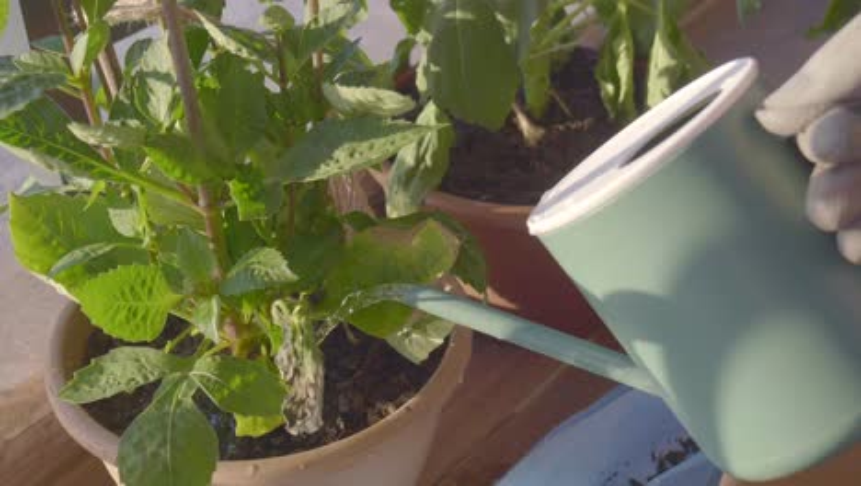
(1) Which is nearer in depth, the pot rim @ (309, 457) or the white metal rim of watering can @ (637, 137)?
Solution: white metal rim of watering can
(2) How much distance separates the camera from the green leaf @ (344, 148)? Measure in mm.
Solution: 955
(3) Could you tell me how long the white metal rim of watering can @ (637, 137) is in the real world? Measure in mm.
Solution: 128
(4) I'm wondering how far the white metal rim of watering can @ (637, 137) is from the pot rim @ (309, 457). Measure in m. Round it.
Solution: 0.31
